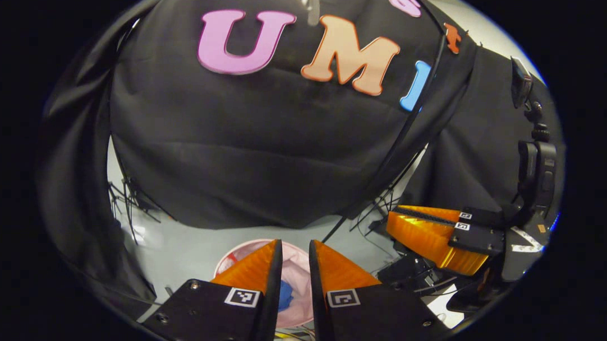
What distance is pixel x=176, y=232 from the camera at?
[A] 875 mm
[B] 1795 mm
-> [A] 875 mm
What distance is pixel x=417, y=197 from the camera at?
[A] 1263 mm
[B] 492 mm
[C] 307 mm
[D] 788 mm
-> [D] 788 mm
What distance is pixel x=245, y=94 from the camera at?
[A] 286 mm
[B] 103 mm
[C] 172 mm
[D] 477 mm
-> [D] 477 mm
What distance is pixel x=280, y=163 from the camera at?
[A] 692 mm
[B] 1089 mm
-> [A] 692 mm
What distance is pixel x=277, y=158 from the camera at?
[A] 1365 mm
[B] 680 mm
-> [B] 680 mm
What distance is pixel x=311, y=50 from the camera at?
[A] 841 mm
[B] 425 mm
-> [B] 425 mm
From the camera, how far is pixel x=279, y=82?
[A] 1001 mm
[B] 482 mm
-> [B] 482 mm
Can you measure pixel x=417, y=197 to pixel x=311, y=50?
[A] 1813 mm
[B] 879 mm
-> [B] 879 mm
